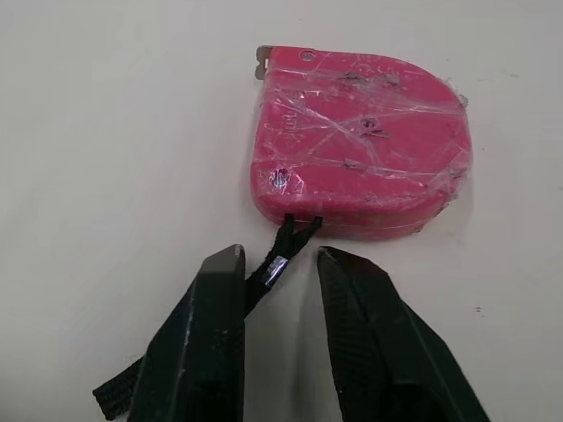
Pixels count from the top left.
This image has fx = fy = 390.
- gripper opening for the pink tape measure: 5.7 cm.
